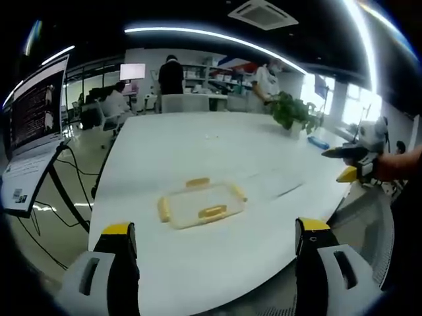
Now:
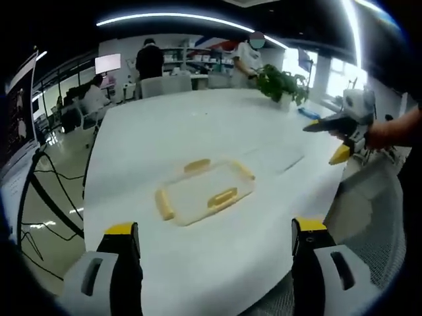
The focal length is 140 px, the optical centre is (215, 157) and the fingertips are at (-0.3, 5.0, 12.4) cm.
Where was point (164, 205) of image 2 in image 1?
[164, 210]
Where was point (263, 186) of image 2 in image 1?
[254, 208]
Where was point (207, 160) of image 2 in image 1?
[207, 179]
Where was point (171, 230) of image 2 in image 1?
[167, 232]
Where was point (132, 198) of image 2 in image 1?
[138, 201]
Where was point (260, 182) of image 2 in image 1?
[252, 204]
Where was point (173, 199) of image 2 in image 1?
[173, 207]
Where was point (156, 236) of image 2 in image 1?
[152, 234]
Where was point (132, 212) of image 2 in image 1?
[135, 213]
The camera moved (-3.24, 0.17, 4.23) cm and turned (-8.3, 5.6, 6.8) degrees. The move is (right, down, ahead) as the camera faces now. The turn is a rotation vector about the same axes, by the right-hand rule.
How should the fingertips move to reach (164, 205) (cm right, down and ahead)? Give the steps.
Same point in image 1: (164, 210)
Lens distortion: small
Without the rotation = (164, 210) rotated by (8.3, -5.6, -6.8) degrees = (156, 196)
Disparity in y = 196 - 205 = -9 px, too small to triangulate
Estimated depth ~ 22.3 cm
Right of the camera ~ -8.9 cm
Down from the camera ~ 8.2 cm
Offset = (right, down, depth) - fingertips = (-8.9, 8.2, 22.3) - (-0.3, 5.0, 12.4) = (-8.6, 3.2, 9.9) cm
Between the fingers? no
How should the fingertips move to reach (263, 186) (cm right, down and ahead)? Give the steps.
Same point in image 1: (254, 208)
Lens distortion: small
Without the rotation = (254, 208) rotated by (8.3, -5.6, -6.8) degrees = (243, 181)
Disparity in x = 243 - 263 = -20 px
Pixels from centre = 243 - 215 = 28 px
Depth = (focal length * move right - pixels from centre * move ahead) / disparity = (140 * (-3.24) - 28 * 4.23) / (-20) = (-453.6 - 118.44) / (-20) = -572.04 / (-20) = 28.6 cm
Right of the camera ~ 10.4 cm
Down from the camera ~ 6.2 cm
Offset = (right, down, depth) - fingertips = (10.4, 6.2, 28.6) - (-0.3, 5.0, 12.4) = (10.7, 1.2, 16.2) cm
Between the fingers? no
